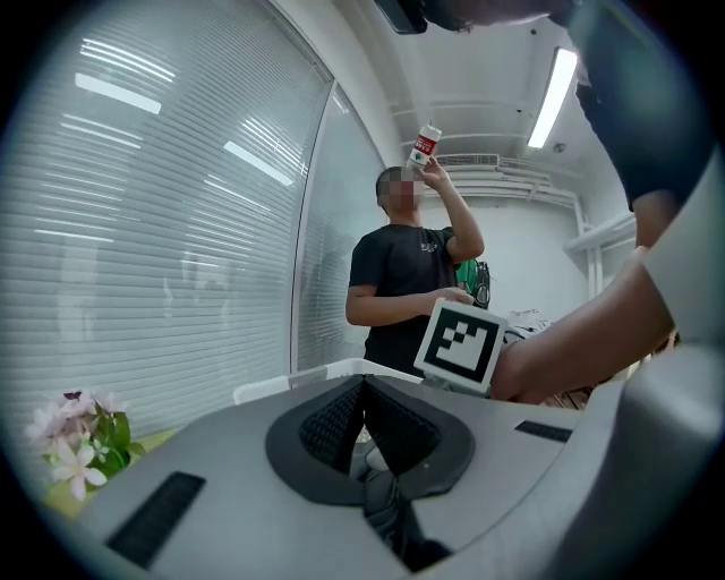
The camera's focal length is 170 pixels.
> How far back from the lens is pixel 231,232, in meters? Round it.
Approx. 0.40 m.
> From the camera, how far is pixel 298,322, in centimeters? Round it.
Approx. 64 cm.
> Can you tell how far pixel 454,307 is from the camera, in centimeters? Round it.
Approx. 13 cm.
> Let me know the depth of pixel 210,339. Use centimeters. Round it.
Approx. 36 cm.
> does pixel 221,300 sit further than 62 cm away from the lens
Nope.
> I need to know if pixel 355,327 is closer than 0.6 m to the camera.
Nope.
